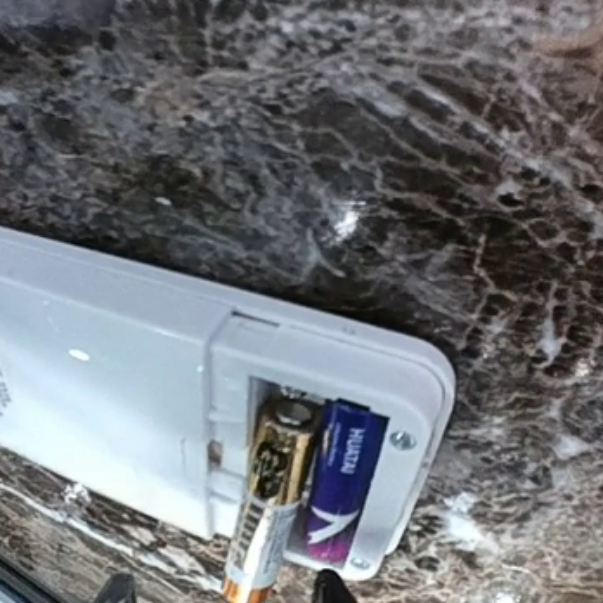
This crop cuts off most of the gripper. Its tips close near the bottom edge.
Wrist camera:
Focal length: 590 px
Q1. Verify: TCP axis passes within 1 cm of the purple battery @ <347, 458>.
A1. no

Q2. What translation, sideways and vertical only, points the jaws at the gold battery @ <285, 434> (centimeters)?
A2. 0.9 to the right / 2.9 up

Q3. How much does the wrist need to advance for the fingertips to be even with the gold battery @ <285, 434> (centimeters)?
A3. 1.0

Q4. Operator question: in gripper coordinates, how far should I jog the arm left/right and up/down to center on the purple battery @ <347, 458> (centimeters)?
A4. 1.9 to the right / 2.7 up

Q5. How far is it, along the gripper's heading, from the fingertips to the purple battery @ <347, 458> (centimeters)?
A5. 0.6

